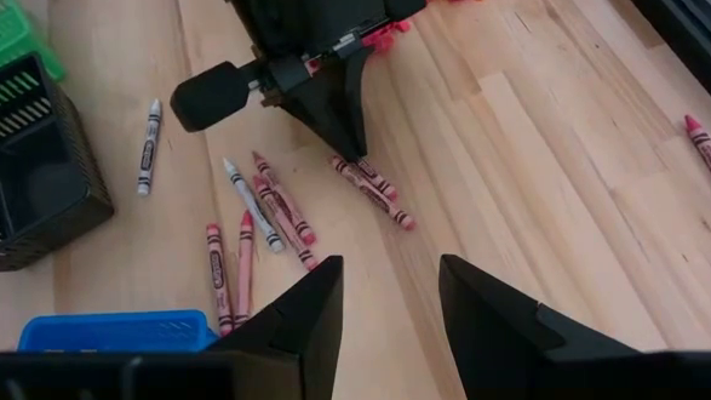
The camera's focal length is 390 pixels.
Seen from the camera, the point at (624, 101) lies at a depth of 0.307 m.
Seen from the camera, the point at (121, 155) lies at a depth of 0.339 m.
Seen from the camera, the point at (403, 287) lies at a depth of 0.272 m.
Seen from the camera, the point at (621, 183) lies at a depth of 0.283 m.
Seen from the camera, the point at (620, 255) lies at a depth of 0.264 m.
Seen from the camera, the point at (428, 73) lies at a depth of 0.336 m.
